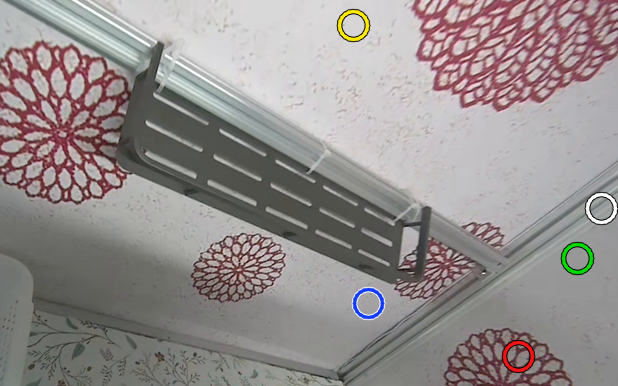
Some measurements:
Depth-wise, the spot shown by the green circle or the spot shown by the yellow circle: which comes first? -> spot shown by the yellow circle
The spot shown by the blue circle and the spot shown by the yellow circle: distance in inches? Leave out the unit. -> 22.0
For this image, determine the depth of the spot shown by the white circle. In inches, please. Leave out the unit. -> 34.1
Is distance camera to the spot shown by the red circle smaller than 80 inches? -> yes
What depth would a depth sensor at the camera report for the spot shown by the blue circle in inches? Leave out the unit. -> 35.9
